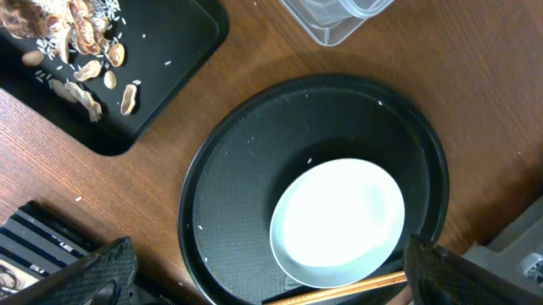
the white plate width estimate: 0.191 meters.
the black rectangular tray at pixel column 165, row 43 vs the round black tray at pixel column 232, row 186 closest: The black rectangular tray.
